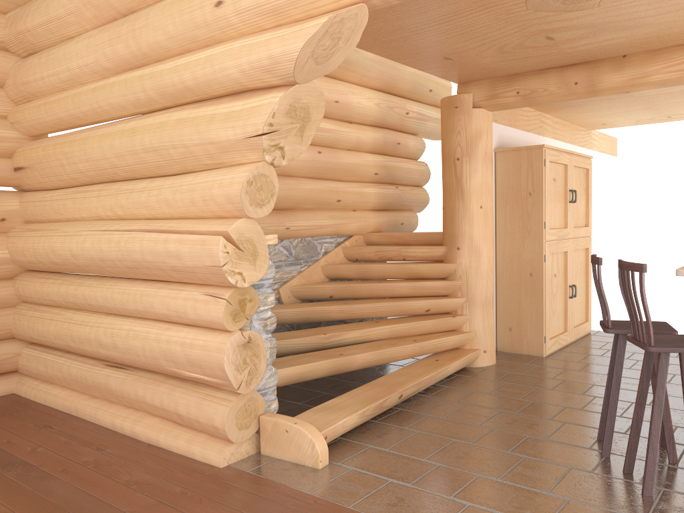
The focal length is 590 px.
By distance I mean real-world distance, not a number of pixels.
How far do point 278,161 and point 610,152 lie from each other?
902 cm

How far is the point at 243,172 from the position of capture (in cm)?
377

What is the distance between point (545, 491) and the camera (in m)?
3.44

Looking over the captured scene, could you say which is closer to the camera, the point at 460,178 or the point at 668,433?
the point at 668,433

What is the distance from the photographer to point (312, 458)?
12.6 ft

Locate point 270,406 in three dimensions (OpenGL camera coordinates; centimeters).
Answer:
(-51, -107, -423)

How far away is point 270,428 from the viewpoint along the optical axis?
402 centimetres

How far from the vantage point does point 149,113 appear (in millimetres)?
4490

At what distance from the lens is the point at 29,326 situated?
5.53 m

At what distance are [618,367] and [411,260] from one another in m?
3.06

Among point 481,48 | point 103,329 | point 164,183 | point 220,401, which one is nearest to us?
point 220,401

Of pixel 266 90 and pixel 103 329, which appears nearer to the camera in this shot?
pixel 266 90

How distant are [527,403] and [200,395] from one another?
2.77 metres

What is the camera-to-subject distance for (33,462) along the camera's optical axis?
4021 mm

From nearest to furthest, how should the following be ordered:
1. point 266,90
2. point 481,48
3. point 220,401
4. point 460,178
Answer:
point 266,90 → point 220,401 → point 481,48 → point 460,178

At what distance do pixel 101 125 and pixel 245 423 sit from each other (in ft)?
8.93

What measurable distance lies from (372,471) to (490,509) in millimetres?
813

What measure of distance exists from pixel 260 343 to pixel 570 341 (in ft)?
15.9

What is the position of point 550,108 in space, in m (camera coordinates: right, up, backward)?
(2.78, 1.97, -7.89)

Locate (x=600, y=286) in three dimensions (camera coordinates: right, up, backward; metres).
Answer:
(1.67, -0.20, -3.84)

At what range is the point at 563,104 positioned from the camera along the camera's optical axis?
763cm

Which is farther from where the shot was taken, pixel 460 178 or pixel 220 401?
pixel 460 178

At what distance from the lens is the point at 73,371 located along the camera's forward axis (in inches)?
201
